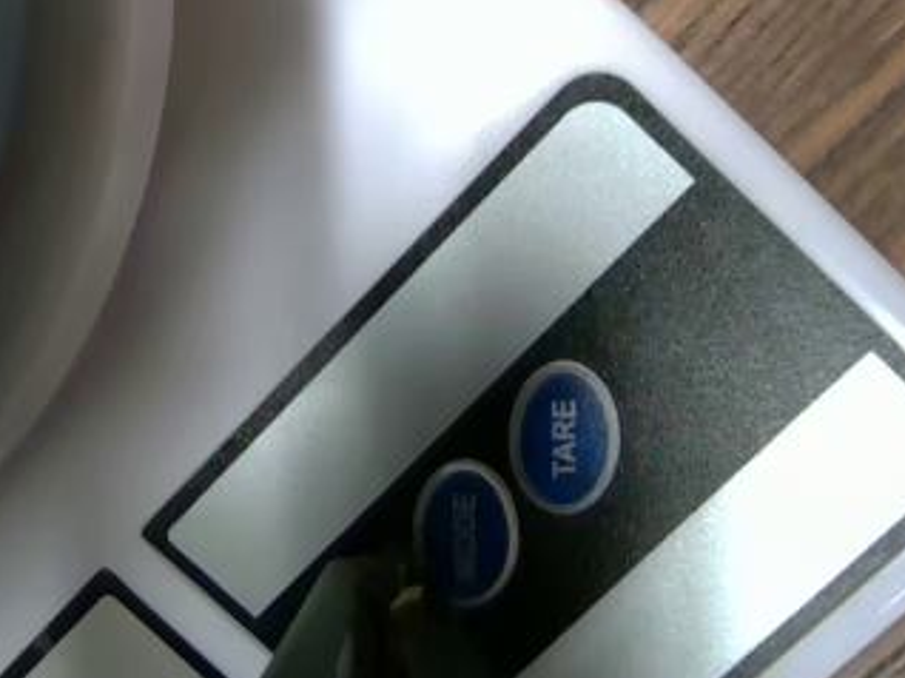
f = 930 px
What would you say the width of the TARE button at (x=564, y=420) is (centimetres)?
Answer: 1.1 cm
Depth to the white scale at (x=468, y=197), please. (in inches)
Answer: 3.6 in
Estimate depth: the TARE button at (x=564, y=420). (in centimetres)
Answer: 9.4 cm
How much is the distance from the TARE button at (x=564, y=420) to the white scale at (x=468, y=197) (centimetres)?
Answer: 2.4 cm
